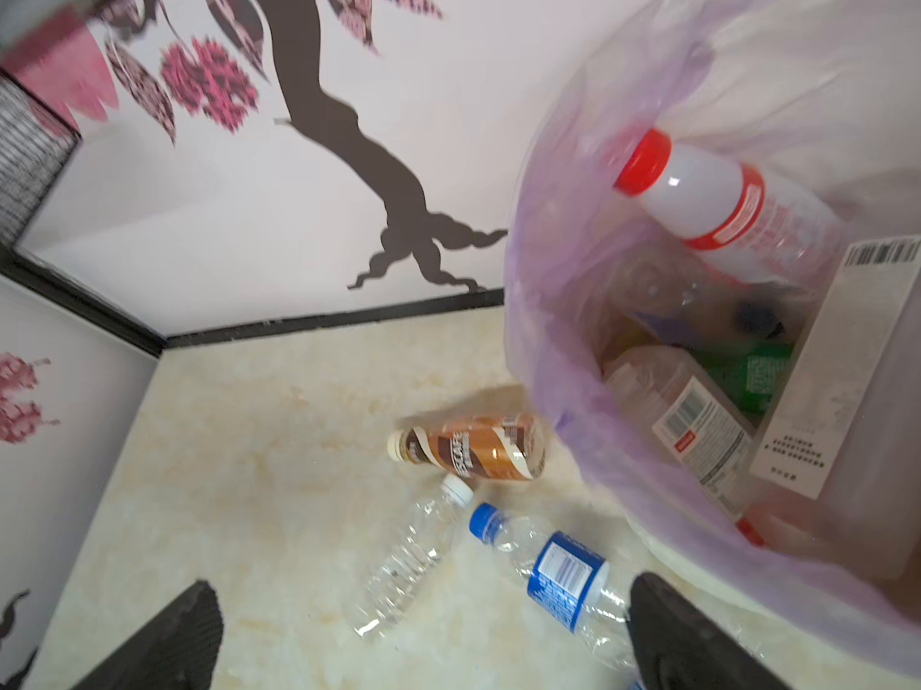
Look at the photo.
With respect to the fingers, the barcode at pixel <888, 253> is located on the right.
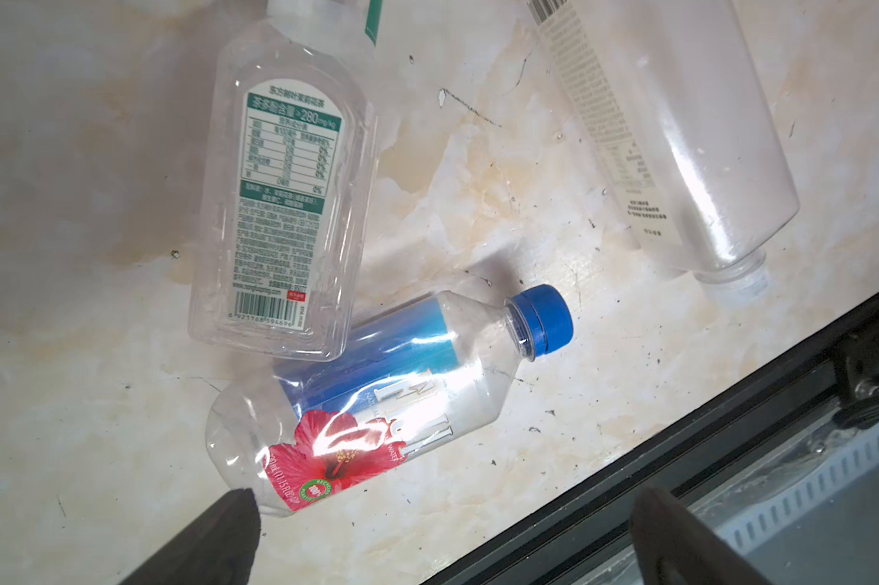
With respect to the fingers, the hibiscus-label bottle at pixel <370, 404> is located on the left.
